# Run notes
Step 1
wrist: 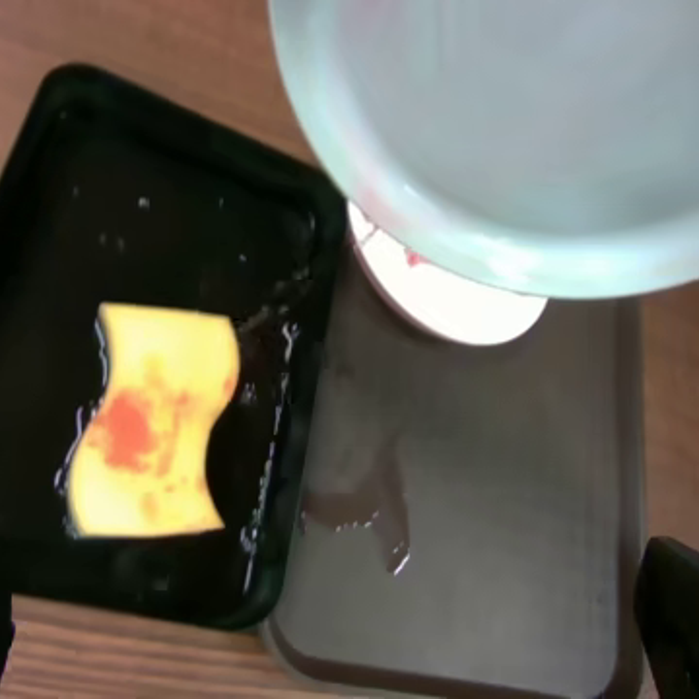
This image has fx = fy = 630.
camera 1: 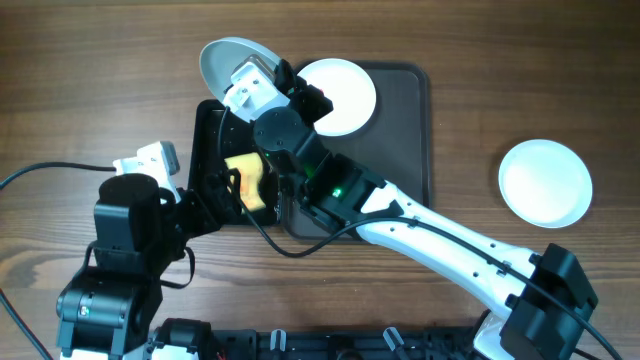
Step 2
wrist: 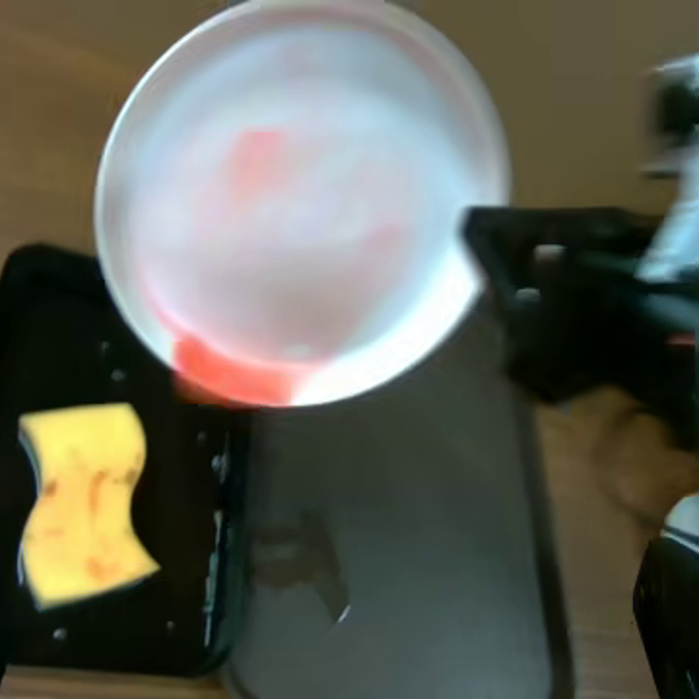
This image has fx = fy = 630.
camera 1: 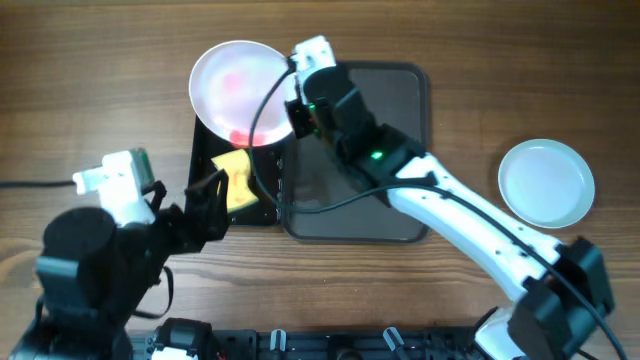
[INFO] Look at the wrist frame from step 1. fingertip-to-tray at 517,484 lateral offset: 13.6 centimetres right
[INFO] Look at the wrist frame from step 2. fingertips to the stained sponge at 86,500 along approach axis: 23.1 centimetres
